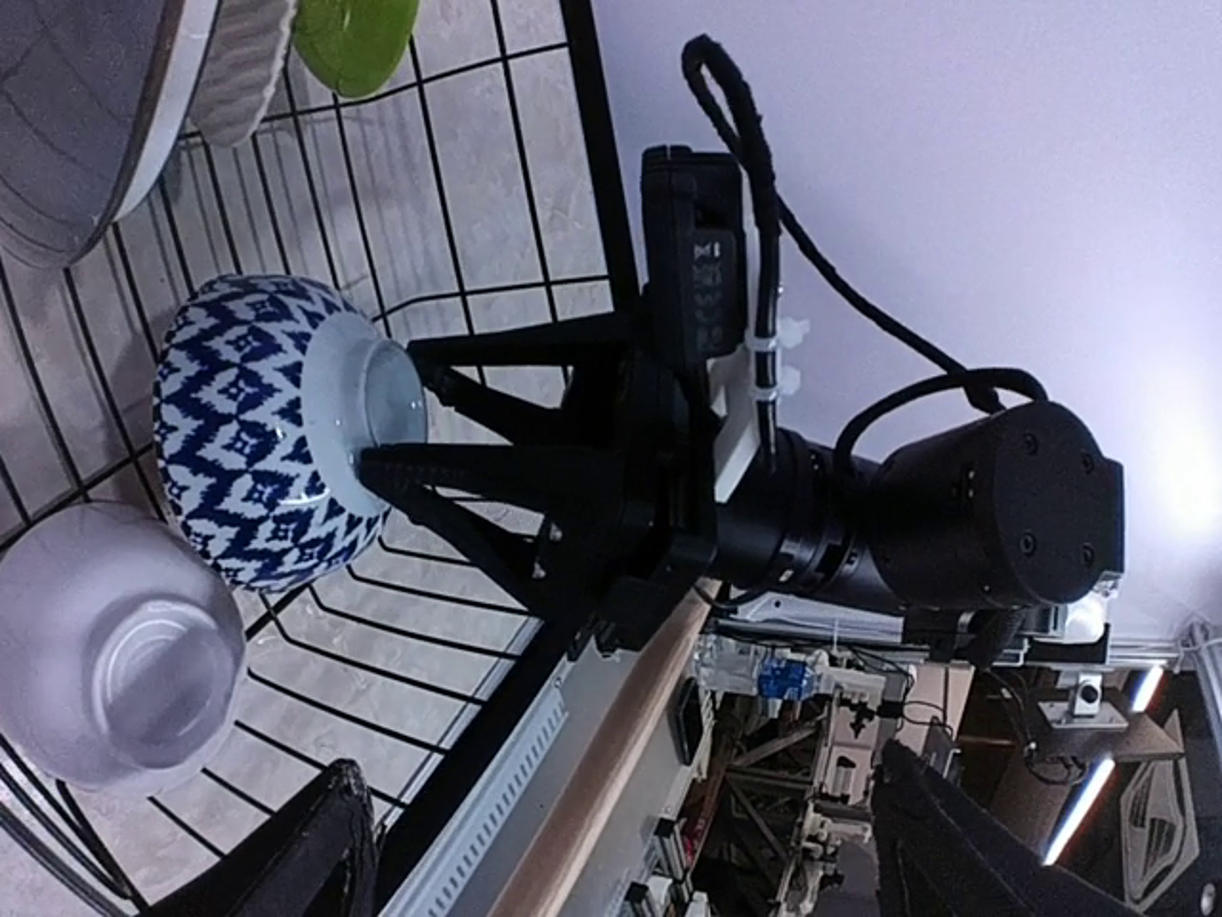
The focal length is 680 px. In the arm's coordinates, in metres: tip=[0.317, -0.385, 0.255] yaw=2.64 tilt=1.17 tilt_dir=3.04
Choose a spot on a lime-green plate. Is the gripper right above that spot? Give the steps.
Lime-green plate: pixel (350, 42)
Where the gripper would land: (118, 617)
Offset right in the image ≈ 0.096 m
Offset up in the image ≈ 0.214 m
Image right, in the arm's axes = (cos(yaw), sin(yaw)) = (cos(2.64), sin(2.64)) = (-0.877, 0.481)
Image up, in the arm's axes = (-sin(yaw), cos(yaw)) = (-0.481, -0.877)
Move = offset right × image right + offset up × image up = 0.096 × (-0.877, 0.481) + 0.214 × (-0.481, -0.877) = (-0.187, -0.142) m
New position = tip + move = (0.317, -0.385) + (-0.187, -0.142) = (0.130, -0.527) m
Length of the move = √((-0.187)² + (-0.142)²) = 0.235 m
Lined up (within 0.02 m)? 0.235 ≥ 0.02, so no
